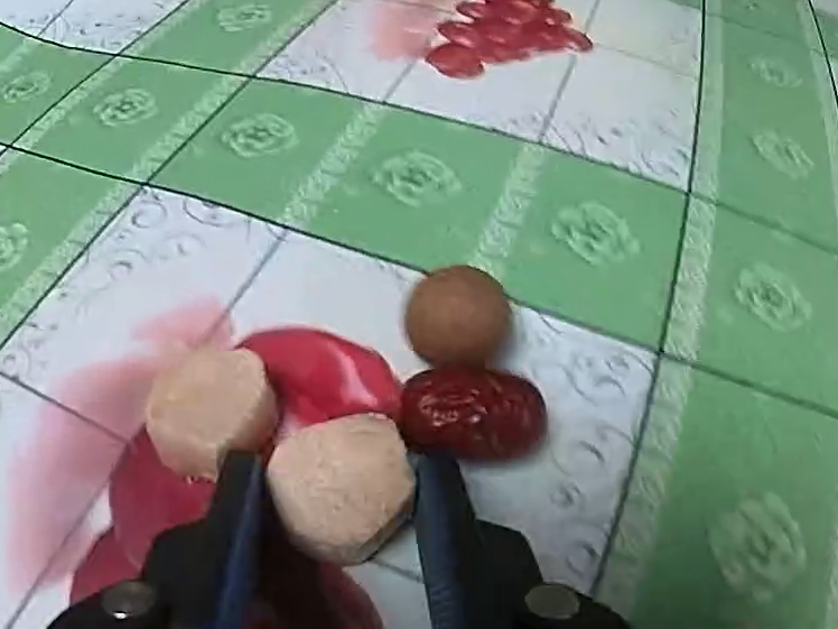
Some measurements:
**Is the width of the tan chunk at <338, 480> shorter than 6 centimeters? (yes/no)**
Yes

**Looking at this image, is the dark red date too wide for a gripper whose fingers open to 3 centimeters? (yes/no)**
No

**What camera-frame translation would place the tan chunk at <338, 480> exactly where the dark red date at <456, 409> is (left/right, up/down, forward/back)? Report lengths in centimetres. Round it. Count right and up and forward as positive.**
[+2, +1, +1]

